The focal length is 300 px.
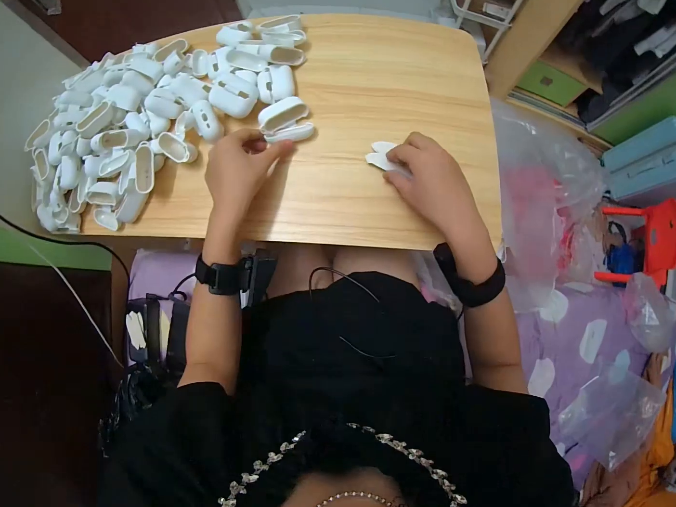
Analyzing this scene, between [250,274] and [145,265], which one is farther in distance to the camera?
[145,265]

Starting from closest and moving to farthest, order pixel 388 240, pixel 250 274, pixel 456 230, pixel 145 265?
pixel 456 230
pixel 250 274
pixel 388 240
pixel 145 265

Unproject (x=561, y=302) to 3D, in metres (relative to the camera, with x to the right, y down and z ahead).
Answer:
(0.509, 0.105, 0.525)

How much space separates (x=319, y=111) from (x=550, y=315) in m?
0.615

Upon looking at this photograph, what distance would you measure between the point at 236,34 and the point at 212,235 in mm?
335

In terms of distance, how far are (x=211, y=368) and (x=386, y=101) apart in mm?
412

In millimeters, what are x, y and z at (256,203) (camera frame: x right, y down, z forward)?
(-105, -65, 371)

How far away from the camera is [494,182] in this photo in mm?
371

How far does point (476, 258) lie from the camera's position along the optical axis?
0.900 ft

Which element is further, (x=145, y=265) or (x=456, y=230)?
(x=145, y=265)

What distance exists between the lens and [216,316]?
0.307 metres

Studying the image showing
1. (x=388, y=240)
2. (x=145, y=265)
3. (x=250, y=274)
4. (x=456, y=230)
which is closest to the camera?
(x=456, y=230)

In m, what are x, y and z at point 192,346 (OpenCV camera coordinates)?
(-0.168, 0.108, 0.303)

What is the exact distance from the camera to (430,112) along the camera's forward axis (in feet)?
1.231

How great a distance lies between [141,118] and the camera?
33.9 cm

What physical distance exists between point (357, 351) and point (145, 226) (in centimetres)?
36.4

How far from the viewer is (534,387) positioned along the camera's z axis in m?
0.518

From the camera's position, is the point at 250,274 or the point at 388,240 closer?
the point at 250,274

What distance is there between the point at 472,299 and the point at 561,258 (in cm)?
79.8

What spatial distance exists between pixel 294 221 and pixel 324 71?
233 millimetres

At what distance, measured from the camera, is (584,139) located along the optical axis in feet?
3.101

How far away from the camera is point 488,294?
29.8cm

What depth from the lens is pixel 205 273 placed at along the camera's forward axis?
297mm
